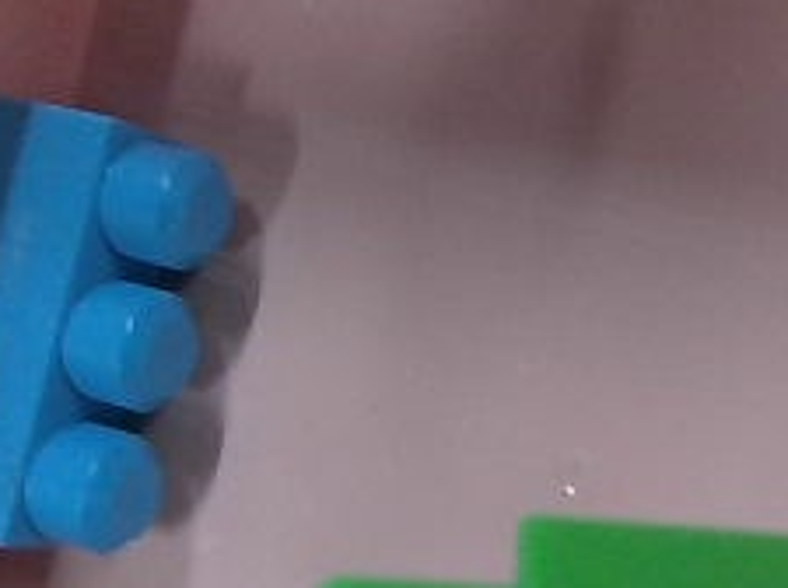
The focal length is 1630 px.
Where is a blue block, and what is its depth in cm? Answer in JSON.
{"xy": [54, 337], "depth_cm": 35.3}
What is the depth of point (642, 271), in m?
0.334
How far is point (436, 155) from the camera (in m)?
0.358
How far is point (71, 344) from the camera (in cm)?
35.3
